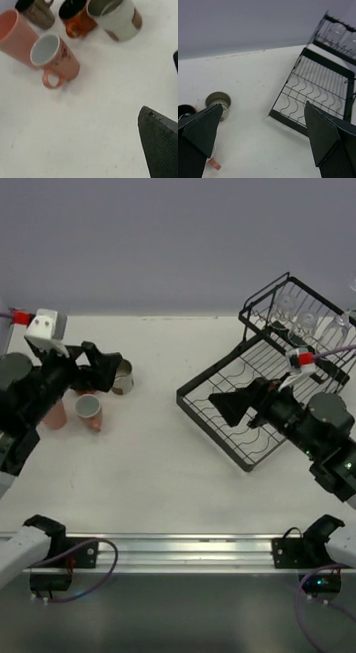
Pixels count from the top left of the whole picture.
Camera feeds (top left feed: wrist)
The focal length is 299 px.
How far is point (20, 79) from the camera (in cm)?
69.0
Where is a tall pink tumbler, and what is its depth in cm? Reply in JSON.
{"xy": [10, 36], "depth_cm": 56.9}
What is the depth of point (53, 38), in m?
0.543
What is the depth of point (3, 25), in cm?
62.5
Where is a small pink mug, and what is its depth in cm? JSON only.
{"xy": [58, 58], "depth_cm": 53.0}
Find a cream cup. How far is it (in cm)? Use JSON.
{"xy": [114, 11], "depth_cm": 48.9}
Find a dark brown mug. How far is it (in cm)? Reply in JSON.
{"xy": [35, 8], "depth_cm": 65.6}
